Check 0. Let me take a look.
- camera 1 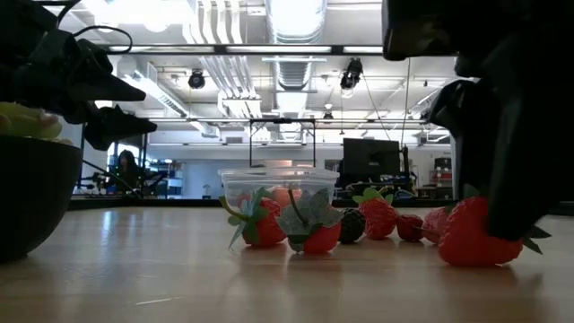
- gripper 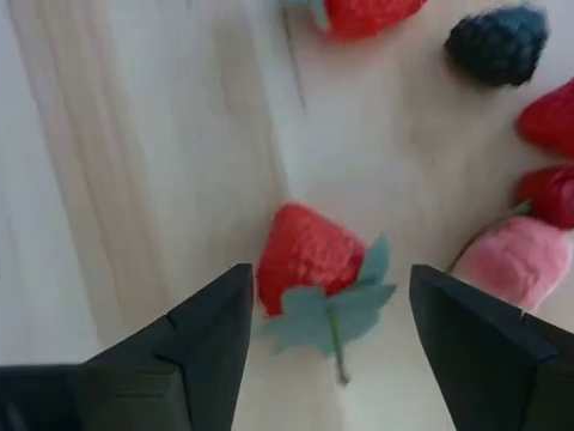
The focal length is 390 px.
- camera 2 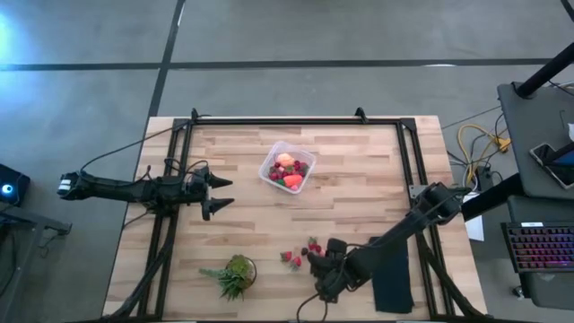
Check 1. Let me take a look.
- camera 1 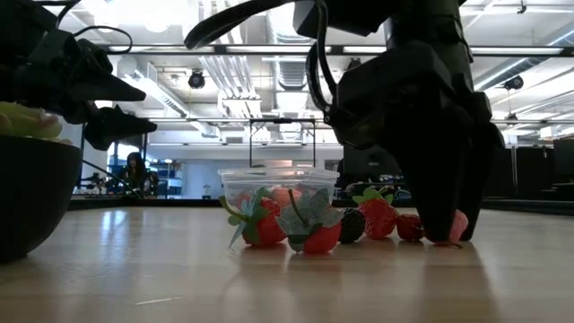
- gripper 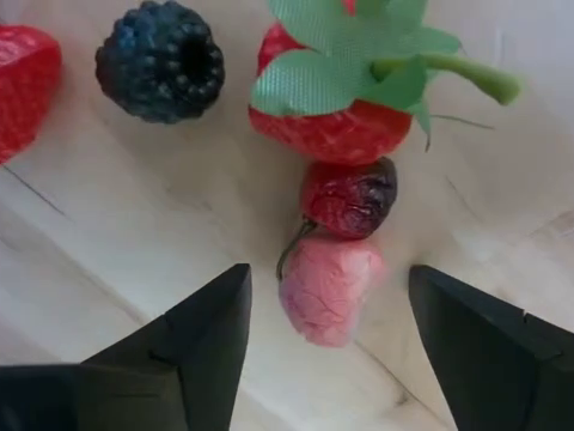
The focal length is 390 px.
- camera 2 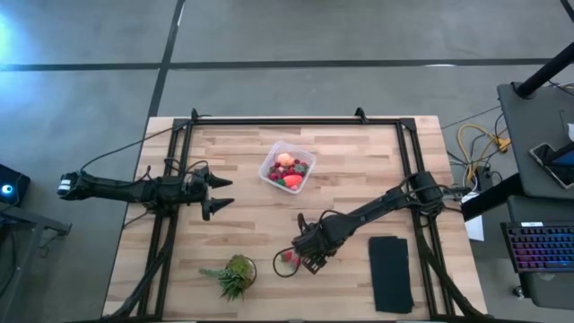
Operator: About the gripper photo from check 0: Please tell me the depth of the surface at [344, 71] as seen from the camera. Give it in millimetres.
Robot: 125 mm
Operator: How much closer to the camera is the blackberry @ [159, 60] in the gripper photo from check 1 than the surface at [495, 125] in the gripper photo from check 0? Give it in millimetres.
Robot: 41 mm
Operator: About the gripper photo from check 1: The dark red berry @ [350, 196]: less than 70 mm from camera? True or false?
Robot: false
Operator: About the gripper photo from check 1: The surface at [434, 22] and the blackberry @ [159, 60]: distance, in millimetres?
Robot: 62 mm
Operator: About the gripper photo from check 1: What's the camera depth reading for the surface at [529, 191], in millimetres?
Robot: 103 mm
